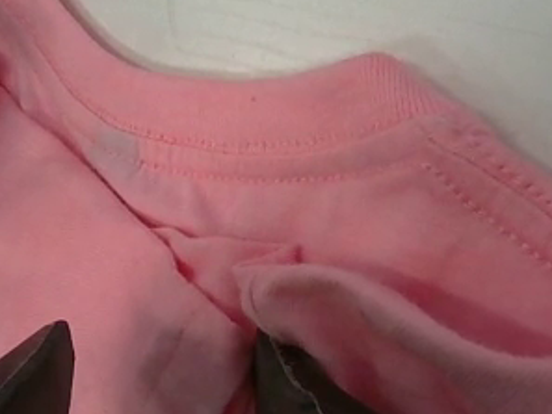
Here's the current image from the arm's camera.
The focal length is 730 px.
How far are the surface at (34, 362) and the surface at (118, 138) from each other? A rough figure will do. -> 7 cm
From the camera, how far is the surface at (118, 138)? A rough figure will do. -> 17 cm
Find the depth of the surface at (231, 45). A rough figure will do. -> 16 cm
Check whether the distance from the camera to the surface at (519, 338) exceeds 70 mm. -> Yes
